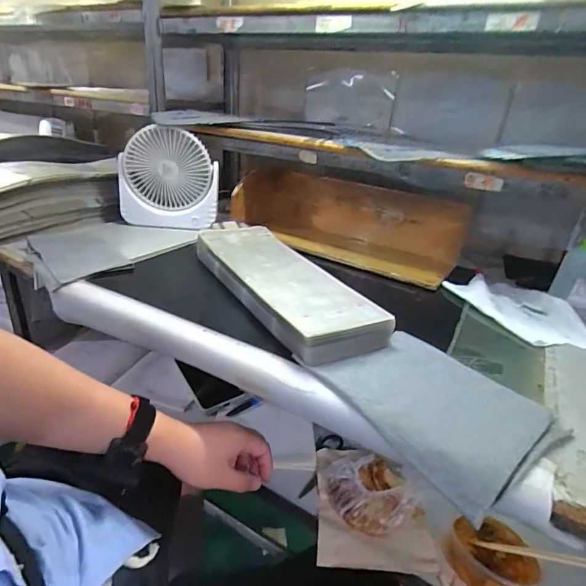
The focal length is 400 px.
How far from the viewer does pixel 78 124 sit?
4.387 ft

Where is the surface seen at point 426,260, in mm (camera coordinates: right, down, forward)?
(267, -65, 808)

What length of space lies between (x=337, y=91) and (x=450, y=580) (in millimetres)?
1062

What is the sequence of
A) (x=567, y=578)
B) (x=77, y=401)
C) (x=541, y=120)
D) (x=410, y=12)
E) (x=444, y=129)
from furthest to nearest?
(x=444, y=129)
(x=541, y=120)
(x=410, y=12)
(x=567, y=578)
(x=77, y=401)

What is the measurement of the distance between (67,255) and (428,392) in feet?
1.95

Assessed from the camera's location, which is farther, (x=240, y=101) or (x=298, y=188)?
(x=240, y=101)

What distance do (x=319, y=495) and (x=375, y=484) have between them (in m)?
0.07

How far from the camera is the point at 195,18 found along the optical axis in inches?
30.55

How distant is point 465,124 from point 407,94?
16.2cm

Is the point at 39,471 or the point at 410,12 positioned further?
the point at 410,12

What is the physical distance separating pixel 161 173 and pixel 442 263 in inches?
23.56

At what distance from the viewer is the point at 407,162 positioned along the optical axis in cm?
65.1

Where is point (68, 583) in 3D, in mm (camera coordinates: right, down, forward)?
(-168, 218, 302)

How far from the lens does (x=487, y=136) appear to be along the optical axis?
856 millimetres

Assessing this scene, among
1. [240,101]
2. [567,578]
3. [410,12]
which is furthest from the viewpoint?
[240,101]

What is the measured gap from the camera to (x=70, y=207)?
31.36 inches

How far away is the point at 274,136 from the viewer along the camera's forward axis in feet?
2.66

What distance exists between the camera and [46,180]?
0.76 meters

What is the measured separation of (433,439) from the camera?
0.35m

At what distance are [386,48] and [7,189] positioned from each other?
2.686 feet

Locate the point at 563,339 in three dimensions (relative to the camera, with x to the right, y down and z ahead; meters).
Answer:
(0.371, 0.064, 0.553)

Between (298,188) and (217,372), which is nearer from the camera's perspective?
(217,372)

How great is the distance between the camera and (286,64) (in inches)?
41.07
